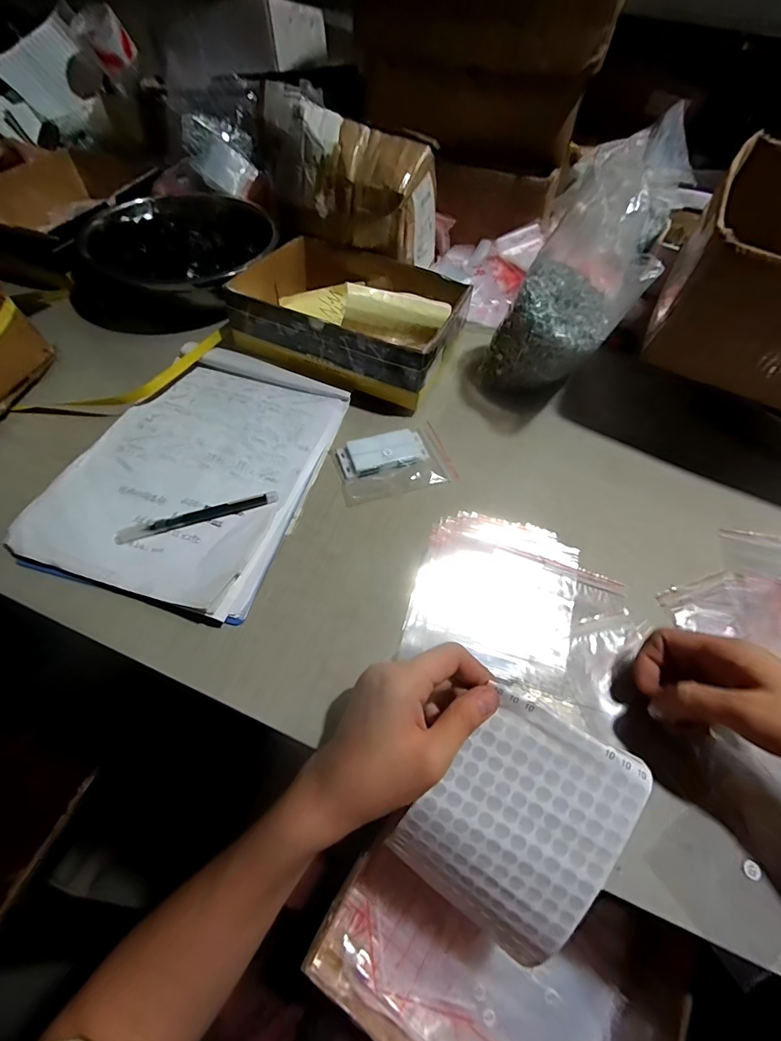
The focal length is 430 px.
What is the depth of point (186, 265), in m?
0.54
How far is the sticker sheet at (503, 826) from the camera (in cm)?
29.4
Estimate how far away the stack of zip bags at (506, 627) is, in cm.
37.1
